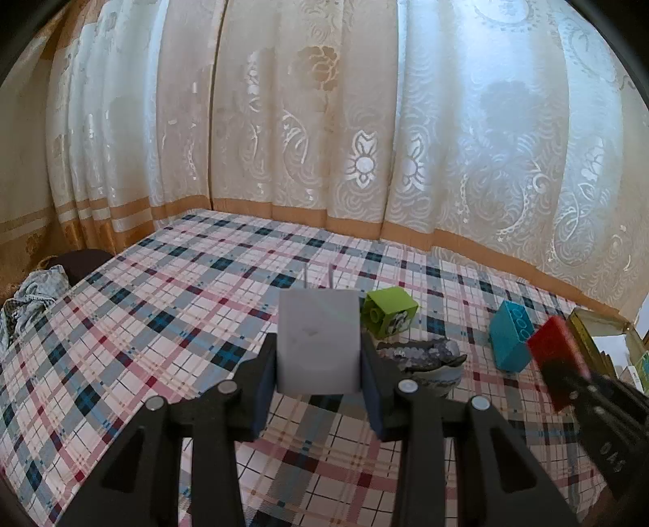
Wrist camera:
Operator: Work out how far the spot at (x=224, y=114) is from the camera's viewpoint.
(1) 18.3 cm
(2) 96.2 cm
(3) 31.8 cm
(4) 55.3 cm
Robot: (3) 31.8 cm
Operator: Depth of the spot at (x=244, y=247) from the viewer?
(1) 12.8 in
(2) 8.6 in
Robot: (1) 12.8 in
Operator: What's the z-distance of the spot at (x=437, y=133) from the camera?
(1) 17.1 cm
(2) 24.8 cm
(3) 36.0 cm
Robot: (2) 24.8 cm
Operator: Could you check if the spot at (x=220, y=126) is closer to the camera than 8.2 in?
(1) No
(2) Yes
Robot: (1) No
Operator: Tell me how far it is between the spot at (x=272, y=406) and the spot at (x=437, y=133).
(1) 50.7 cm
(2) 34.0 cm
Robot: (2) 34.0 cm
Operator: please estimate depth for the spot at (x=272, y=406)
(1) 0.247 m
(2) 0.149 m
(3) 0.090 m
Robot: (2) 0.149 m
